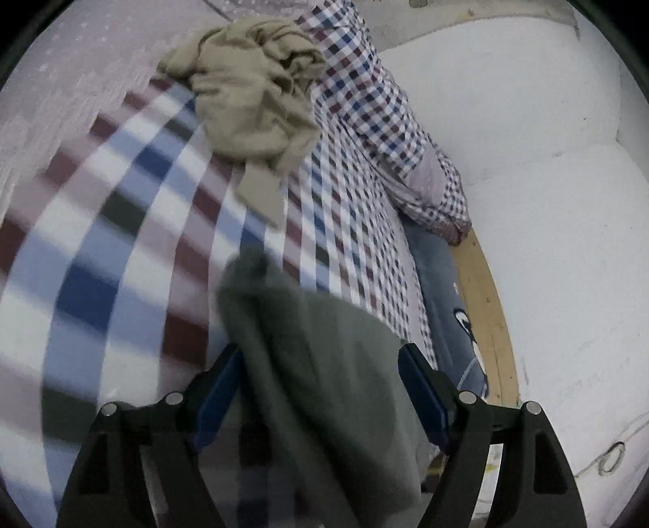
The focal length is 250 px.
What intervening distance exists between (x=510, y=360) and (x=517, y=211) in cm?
92.9

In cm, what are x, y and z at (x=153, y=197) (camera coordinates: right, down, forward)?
(-9.2, -4.7, 11.0)

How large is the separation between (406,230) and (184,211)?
3.744 ft

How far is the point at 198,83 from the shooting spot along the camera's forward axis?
14.2 cm

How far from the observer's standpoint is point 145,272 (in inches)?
3.65

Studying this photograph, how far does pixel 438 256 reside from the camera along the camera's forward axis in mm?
1092

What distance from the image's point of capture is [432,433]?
0.217 feet

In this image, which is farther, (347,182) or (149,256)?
(347,182)

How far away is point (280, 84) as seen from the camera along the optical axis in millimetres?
203

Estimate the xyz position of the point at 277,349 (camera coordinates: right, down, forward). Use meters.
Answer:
(-0.021, 0.034, 0.122)

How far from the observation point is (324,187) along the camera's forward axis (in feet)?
1.174

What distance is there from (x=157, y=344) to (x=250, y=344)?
44mm

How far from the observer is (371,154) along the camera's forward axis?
2.402 ft

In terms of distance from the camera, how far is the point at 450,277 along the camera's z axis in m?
1.063

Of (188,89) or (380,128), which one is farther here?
(380,128)

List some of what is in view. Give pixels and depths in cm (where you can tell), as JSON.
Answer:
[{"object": "grey-green garment", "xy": [325, 366]}, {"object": "checked quilt", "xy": [365, 81], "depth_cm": 50.2}, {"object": "checked sheet", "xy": [142, 228], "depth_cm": 9.9}, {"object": "crumpled beige garment", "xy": [252, 94], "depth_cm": 15.4}]

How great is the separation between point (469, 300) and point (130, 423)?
140.0 cm

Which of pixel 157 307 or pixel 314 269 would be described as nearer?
pixel 157 307
